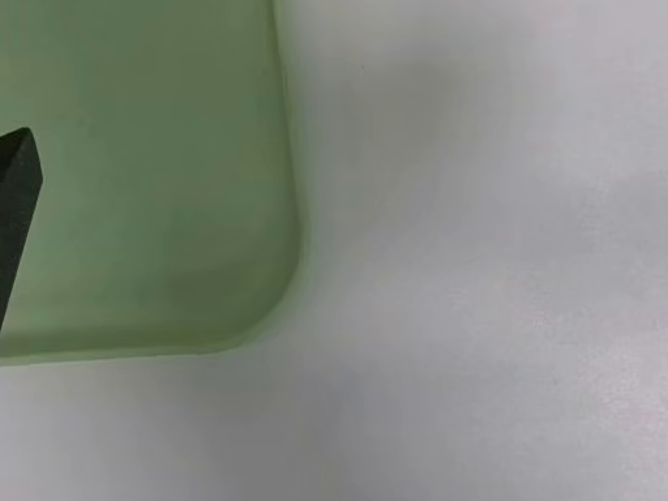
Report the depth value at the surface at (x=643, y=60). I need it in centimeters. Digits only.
22.8

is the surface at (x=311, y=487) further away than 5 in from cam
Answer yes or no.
Yes.

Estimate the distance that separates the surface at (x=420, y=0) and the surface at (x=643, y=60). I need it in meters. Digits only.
0.062

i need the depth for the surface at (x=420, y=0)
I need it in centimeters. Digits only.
23.4

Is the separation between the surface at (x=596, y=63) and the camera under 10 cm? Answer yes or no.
No.

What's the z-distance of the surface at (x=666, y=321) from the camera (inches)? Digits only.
9.4

